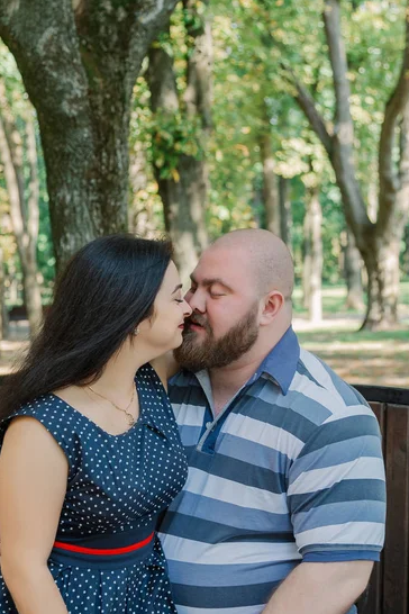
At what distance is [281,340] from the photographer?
287 centimetres

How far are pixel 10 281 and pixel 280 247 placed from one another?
149 ft

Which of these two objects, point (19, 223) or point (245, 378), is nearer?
point (245, 378)

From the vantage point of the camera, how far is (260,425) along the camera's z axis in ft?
8.79

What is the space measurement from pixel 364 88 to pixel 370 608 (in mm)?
23374

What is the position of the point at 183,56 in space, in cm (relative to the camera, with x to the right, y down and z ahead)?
(-28, -333, 1312)

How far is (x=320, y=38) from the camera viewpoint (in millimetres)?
23379

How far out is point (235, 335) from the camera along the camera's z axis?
278 cm

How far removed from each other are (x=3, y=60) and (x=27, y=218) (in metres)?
6.23

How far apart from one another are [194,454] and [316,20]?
775 inches

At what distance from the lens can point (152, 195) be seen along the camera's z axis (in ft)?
46.4

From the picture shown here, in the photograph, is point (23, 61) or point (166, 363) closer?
point (166, 363)

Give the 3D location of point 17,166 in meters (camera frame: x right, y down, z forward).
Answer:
(-3.60, -2.69, 18.89)

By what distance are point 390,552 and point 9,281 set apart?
44.6 meters

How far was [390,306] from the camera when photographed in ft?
64.4

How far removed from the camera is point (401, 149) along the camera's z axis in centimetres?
1841

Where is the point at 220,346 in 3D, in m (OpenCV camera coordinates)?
(0.05, 0.11, 2.78)

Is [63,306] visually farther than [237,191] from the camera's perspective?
No

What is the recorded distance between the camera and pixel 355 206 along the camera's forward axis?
18452 mm

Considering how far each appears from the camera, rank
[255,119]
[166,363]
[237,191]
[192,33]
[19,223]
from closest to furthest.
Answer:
[166,363], [192,33], [19,223], [255,119], [237,191]

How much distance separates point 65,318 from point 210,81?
10.7 metres

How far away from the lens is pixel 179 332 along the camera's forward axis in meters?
2.63

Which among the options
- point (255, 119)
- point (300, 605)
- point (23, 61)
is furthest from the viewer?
point (255, 119)
